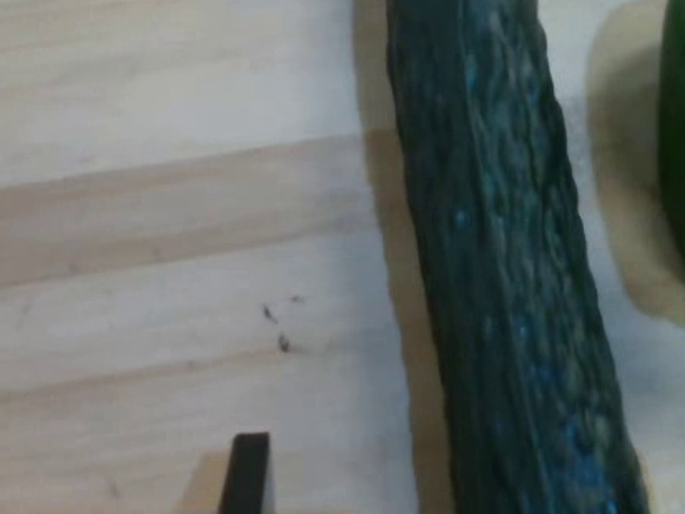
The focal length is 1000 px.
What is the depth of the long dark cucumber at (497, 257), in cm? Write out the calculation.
Physical size ≈ 3.3 cm
Endpoints: (422, 273), (583, 240)
Size in pixels = √((583 - 422)² + (273 - 240)²) = 164 px
Depth = focal length × physical size / size in pixels = 1000 × 3.3 / 164 = 20.1 cm
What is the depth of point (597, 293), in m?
0.208
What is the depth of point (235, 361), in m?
0.225
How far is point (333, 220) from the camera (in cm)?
23.4
